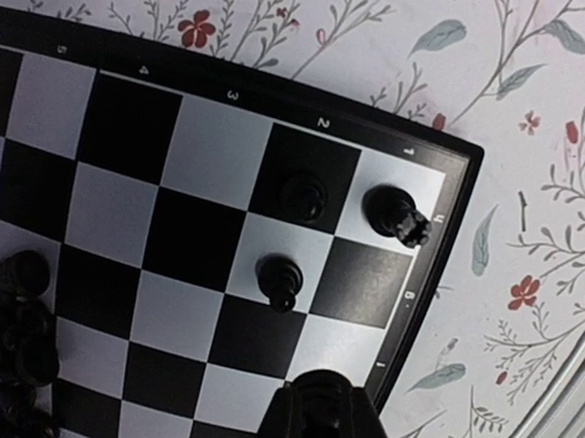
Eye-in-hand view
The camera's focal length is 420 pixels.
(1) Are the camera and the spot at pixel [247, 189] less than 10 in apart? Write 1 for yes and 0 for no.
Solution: 1
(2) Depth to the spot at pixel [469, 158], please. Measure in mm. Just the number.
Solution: 146
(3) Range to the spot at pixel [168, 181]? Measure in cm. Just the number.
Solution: 14.0
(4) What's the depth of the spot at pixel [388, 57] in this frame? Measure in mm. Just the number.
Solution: 150
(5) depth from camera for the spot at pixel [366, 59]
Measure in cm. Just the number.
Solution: 15.0
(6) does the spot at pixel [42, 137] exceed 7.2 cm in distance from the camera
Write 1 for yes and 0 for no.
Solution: 1
